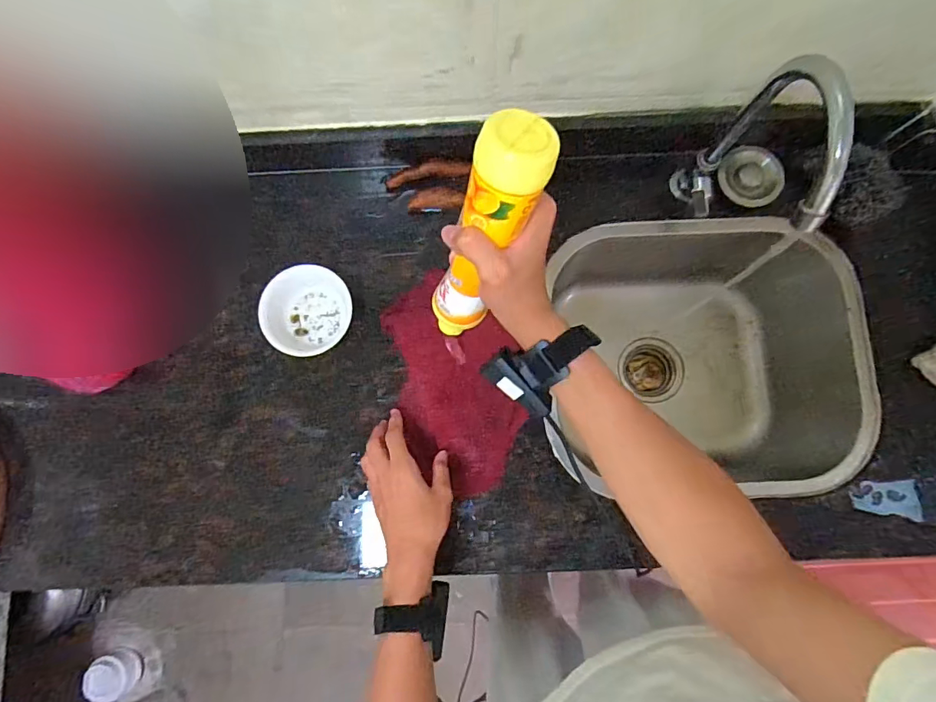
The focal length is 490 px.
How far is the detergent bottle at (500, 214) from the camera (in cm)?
37.4
